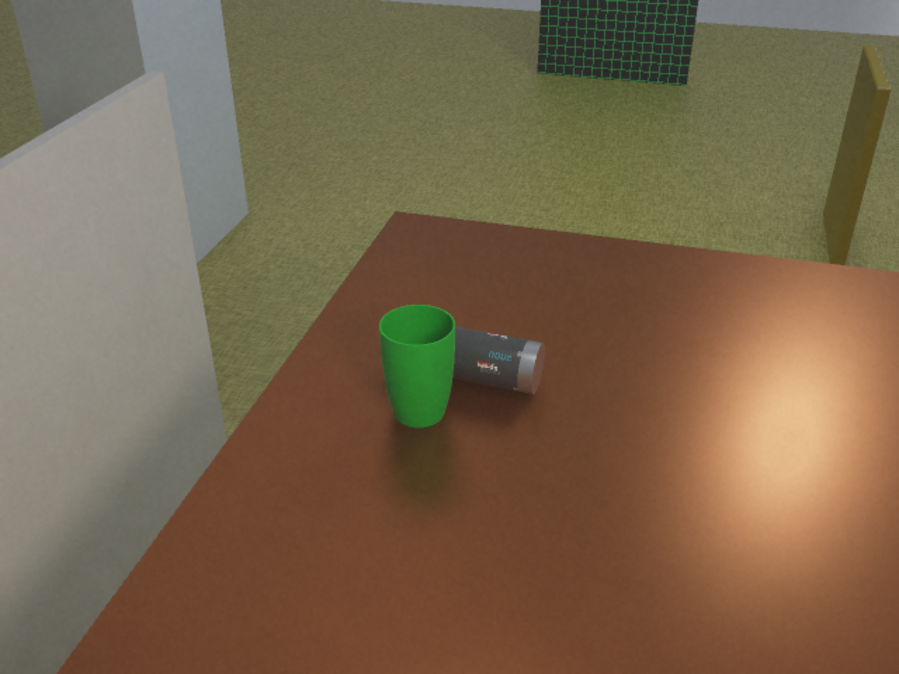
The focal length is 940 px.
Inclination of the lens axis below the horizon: 34°
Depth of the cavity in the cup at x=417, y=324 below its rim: 10.2 cm
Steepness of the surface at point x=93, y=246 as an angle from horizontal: 90°
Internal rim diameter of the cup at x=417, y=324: 6.9 cm
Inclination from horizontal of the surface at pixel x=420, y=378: 87°
